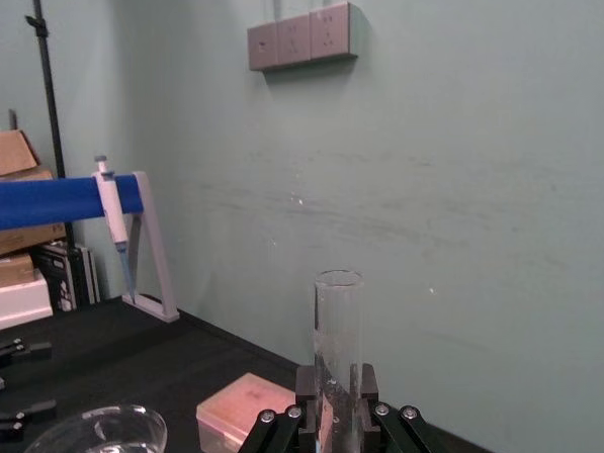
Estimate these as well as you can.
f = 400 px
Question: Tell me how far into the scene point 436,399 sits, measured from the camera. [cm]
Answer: About 77.4 centimetres from the camera.

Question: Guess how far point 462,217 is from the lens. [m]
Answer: Looks like 0.681 metres.

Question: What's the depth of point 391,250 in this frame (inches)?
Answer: Depth: 30.8 inches.

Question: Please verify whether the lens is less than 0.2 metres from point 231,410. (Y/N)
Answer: N

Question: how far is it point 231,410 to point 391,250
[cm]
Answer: They're about 46.7 centimetres apart.

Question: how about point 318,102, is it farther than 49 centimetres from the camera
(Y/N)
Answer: Y

